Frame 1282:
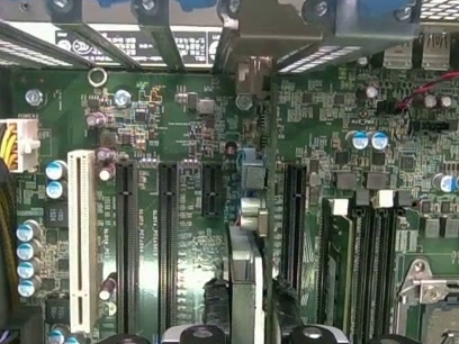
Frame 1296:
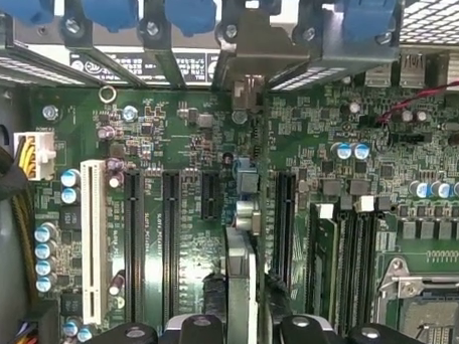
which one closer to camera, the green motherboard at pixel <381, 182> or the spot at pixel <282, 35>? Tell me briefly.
The spot at pixel <282, 35>, by the look of it.
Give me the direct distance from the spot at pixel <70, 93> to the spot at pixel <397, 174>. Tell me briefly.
Straight line: 183 millimeters.
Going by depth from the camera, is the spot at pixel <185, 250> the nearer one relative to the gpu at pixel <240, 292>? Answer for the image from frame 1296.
No
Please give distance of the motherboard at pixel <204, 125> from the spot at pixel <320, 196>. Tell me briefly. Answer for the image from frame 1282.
About 67 millimeters, straight-line.
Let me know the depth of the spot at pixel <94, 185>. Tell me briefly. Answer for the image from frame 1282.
I'd say 209 millimeters.
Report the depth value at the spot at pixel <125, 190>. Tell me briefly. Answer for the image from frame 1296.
The camera is 209 millimeters from the spot at pixel <125, 190>.
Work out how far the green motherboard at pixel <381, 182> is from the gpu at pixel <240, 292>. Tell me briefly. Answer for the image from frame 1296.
They're about 120 millimeters apart.
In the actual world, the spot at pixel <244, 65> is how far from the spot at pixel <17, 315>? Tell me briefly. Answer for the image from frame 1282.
I'd say 158 millimeters.
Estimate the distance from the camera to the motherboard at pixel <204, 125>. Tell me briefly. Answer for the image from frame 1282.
Approximately 214 millimeters.
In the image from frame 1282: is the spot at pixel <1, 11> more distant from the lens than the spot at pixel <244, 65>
No
